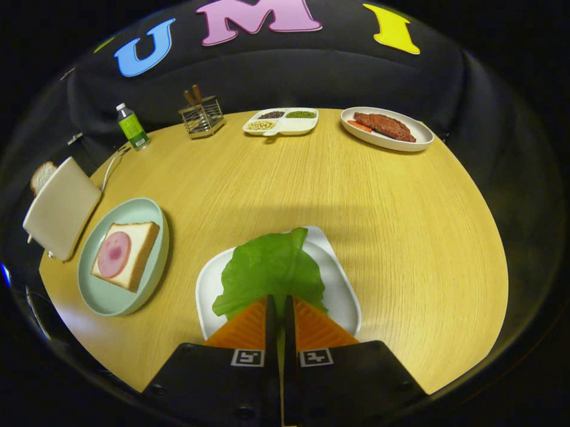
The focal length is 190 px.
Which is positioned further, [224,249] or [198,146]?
[198,146]

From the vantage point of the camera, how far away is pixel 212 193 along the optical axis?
0.269 meters

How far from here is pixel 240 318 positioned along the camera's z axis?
0.104 m

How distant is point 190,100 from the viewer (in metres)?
0.308

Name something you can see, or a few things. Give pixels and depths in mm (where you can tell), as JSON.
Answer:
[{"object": "green plate", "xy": [105, 296]}, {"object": "counter", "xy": [372, 196], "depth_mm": 231}, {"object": "bread slice", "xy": [42, 175]}, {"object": "leafy greens", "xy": [270, 270], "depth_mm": 156}, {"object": "white tray", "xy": [344, 284], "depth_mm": 157}]

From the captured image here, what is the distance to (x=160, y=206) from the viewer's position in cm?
26.8

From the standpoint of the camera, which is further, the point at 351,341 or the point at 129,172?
the point at 129,172

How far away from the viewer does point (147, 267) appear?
182 mm

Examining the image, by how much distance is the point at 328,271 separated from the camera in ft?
0.554

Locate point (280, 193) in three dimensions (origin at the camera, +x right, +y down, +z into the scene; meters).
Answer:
(-0.006, -0.031, 0.252)

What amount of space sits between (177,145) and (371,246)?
517 mm

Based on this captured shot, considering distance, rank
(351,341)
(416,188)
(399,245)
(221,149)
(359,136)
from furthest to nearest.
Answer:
(221,149), (359,136), (416,188), (399,245), (351,341)

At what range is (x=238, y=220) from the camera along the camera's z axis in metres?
0.228

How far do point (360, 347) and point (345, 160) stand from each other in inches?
11.27

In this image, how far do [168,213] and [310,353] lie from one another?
0.275 m

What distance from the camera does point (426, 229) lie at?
0.611ft

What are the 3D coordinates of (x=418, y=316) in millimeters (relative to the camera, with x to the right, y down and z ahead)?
(125, 107, 123)

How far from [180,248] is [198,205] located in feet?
0.257
